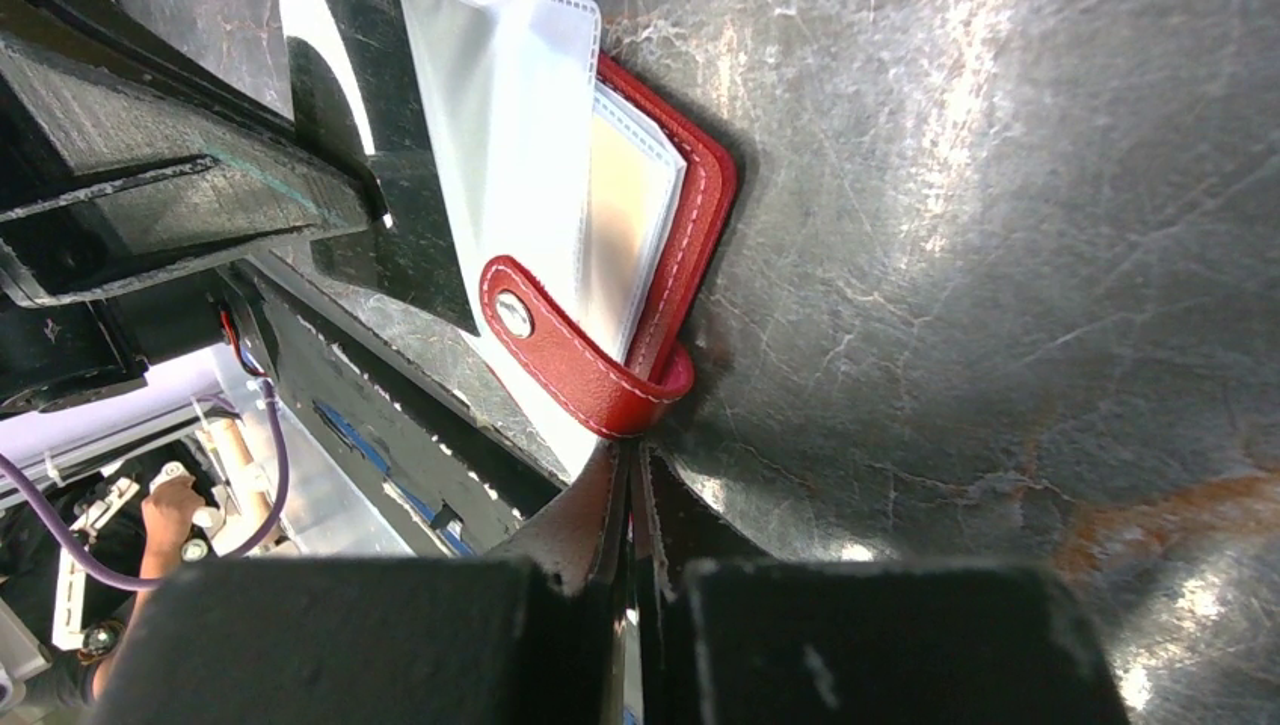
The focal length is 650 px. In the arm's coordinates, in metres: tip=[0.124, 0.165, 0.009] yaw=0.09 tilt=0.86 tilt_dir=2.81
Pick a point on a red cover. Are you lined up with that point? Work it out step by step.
Red cover: at (615, 396)
Going straight down, the gripper lands at: (642, 433)
Gap right in the image: about 0.010 m (as if seen from straight overhead; perspective puts the point's pixel left of the landing spot)
Gap up in the image: about 0.025 m
Image right, in the arm's axes = (cos(yaw), sin(yaw)) = (cos(0.09), sin(0.09)) = (0.996, 0.090)
Image up, in the arm's axes = (-sin(yaw), cos(yaw)) = (-0.090, 0.996)
Move = gap right * image right + gap up * image up = 0.010 * (0.996, 0.090) + 0.025 * (-0.090, 0.996) = (0.008, 0.026) m
Goal = tip + move = (0.124, 0.165) + (0.008, 0.026) = (0.132, 0.191) m
Distance to move = sqrt(0.008^2 + 0.026^2) = 0.027 m
Lined up (within 0.02 m)? 0.027 >= 0.02, so no
